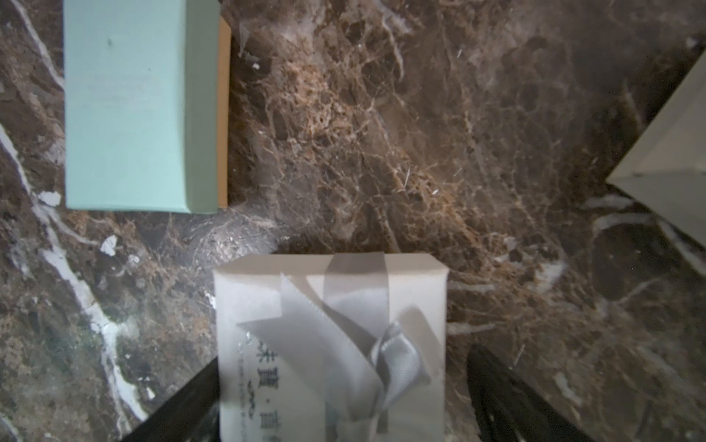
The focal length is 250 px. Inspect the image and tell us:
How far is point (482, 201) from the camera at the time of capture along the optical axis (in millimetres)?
106

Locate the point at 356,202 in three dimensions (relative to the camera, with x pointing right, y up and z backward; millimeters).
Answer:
(2, 7, -111)

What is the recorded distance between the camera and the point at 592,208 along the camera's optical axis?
10.2cm

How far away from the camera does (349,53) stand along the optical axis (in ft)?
0.358

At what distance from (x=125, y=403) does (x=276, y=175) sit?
0.133 meters

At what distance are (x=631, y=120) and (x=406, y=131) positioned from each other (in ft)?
0.295

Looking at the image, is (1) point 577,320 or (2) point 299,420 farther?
(1) point 577,320

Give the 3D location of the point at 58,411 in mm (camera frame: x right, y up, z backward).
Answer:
(-153, -93, -128)

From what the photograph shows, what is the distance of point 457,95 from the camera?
4.16 inches

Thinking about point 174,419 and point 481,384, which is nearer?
point 174,419

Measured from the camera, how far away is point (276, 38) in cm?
11.2

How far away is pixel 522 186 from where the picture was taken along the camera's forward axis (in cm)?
10.4

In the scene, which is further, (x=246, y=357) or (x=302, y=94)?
(x=302, y=94)

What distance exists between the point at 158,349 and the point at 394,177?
13.9 cm

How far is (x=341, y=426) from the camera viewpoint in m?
0.068

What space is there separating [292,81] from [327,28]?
0.026 m

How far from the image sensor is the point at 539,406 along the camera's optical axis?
0.213 ft
